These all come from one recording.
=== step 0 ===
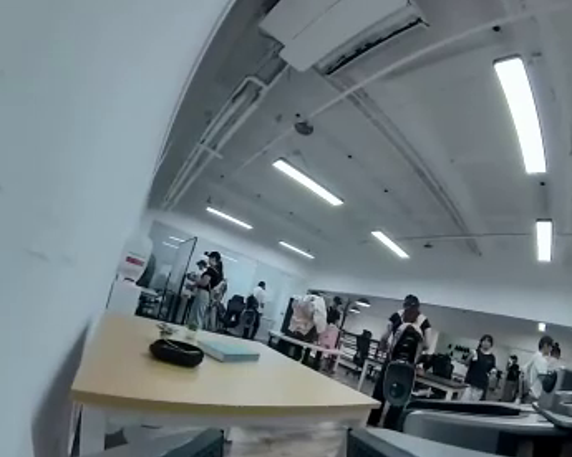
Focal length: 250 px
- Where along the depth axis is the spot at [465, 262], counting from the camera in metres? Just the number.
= 5.20
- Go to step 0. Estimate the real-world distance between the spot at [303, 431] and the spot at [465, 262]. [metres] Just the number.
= 5.42
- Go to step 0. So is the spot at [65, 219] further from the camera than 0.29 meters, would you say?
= Yep
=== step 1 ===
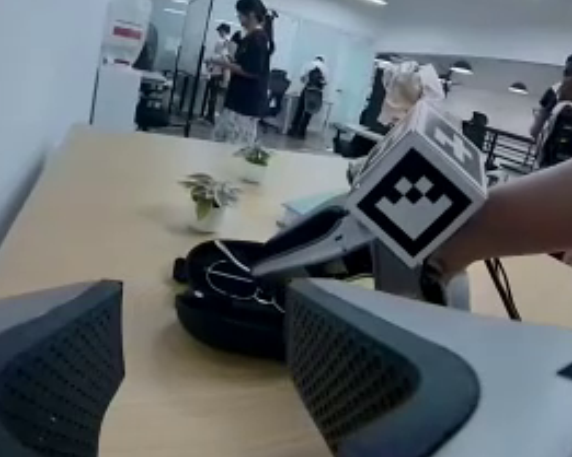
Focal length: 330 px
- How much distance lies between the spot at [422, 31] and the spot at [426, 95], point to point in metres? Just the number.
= 3.77
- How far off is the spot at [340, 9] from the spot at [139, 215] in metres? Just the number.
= 5.76
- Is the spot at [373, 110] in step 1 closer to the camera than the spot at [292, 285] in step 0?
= Yep
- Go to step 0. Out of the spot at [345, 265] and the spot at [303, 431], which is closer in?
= spot at [303, 431]
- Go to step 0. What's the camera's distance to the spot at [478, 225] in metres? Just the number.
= 4.30
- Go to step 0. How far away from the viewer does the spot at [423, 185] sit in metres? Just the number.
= 4.12
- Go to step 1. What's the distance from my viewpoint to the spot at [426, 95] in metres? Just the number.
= 2.23
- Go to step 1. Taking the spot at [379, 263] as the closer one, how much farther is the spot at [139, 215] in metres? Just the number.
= 0.20
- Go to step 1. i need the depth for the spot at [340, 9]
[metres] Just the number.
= 4.80
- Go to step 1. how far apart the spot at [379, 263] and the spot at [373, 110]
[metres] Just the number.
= 2.63
